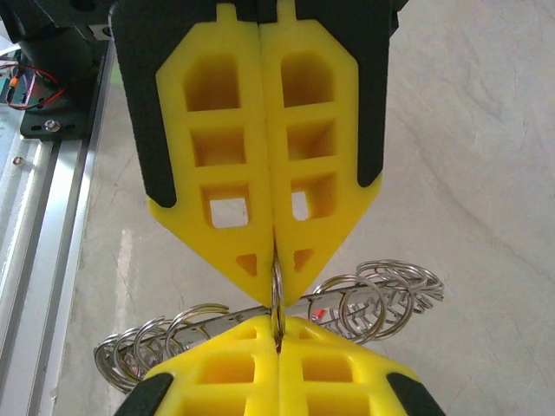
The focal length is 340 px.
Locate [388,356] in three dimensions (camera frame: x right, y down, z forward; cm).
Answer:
(9.5, 12.2, 28.1)

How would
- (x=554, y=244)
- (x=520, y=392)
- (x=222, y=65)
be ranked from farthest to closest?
(x=554, y=244)
(x=520, y=392)
(x=222, y=65)

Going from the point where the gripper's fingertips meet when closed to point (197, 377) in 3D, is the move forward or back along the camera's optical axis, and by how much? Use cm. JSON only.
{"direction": "back", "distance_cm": 2.9}

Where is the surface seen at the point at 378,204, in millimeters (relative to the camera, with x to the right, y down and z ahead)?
(106, -4, 345)

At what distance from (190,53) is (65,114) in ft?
1.238

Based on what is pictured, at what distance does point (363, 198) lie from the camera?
0.076 meters

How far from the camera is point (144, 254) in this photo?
31.0 centimetres

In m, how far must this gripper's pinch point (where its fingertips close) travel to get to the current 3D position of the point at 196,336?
0.056

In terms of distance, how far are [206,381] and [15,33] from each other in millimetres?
386

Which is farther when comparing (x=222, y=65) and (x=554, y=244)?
(x=554, y=244)

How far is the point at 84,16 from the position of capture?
0.290 ft

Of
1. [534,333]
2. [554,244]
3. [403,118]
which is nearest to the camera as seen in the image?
[534,333]

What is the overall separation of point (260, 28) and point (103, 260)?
0.297 m

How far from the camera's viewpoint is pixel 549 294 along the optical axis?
0.310m

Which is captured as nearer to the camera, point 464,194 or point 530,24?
point 464,194

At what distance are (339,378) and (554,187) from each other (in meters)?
0.415

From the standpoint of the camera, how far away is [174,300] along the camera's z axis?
0.292 meters

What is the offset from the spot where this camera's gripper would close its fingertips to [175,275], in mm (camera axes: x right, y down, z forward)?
(-88, 24, 210)

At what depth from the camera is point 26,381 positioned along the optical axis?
260 mm

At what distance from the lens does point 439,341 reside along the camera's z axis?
0.942 ft

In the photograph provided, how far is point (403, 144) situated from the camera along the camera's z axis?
0.382 meters

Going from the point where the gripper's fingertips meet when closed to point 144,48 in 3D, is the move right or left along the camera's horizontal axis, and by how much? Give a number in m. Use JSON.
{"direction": "left", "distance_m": 0.025}

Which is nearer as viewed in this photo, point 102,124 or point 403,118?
point 102,124

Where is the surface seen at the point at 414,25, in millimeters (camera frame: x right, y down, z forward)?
(200, -260, 479)

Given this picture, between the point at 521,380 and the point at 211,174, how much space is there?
33.3cm

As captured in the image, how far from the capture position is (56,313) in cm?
28.3

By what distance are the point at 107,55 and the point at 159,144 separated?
0.441m
